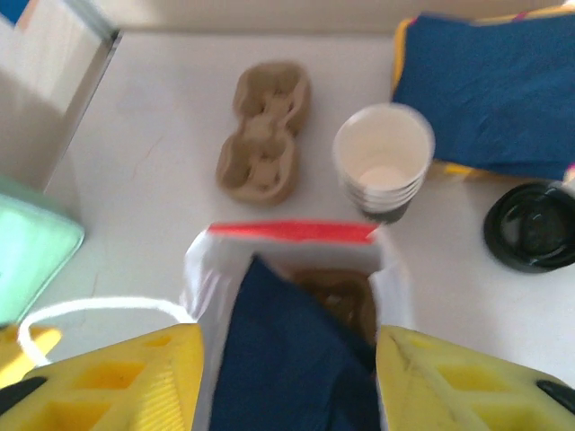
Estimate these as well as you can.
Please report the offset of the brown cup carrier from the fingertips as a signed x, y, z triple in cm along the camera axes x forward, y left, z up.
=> (34.2, -7.3, -6.7)
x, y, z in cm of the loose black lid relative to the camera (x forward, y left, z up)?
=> (36.9, -26.0, -1.2)
